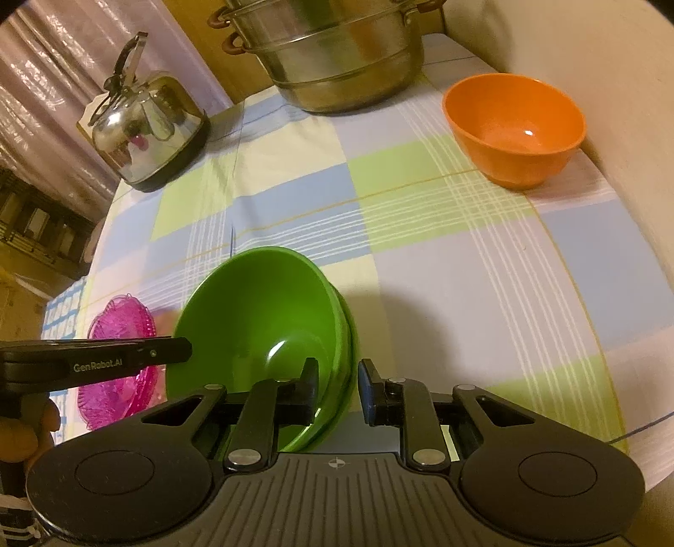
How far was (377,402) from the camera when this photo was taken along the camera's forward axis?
92 millimetres

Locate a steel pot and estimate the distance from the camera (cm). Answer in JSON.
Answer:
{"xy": [337, 59], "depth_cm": 33.3}

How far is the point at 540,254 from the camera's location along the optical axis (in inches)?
9.74

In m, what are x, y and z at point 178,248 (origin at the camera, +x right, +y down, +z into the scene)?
(-0.238, -0.065, 0.433)

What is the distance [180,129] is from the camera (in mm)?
483

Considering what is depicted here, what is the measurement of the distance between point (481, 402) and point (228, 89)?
749 mm

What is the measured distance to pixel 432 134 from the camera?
0.36 metres

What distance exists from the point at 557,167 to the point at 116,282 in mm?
649

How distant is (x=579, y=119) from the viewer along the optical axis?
201mm

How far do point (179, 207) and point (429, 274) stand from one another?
431 millimetres

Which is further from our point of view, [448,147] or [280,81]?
[280,81]

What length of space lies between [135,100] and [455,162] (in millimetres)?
532

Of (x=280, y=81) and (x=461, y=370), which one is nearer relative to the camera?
(x=461, y=370)

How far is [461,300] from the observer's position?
0.848ft

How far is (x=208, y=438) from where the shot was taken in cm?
7.0

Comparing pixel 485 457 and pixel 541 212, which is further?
pixel 541 212

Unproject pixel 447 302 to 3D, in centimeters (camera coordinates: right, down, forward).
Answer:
(9.8, 1.0, 26.2)

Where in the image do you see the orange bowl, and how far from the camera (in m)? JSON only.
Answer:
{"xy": [516, 128], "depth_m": 0.285}

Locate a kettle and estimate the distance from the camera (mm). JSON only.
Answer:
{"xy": [145, 130], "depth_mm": 437}

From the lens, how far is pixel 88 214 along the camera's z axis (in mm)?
1794
